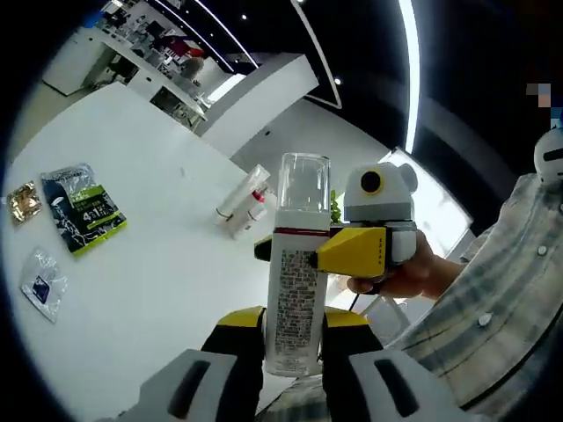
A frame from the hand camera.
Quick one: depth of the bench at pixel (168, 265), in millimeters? Roughly 231 millimeters.
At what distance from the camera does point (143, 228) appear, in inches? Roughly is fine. Roughly 9 inches.
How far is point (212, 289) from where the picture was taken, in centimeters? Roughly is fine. Roughly 28 centimeters.
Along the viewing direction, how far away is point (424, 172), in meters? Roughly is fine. Roughly 2.24 meters.
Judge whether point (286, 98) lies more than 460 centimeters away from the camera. No.
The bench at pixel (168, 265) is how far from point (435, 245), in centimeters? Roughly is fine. Roughly 287 centimeters.
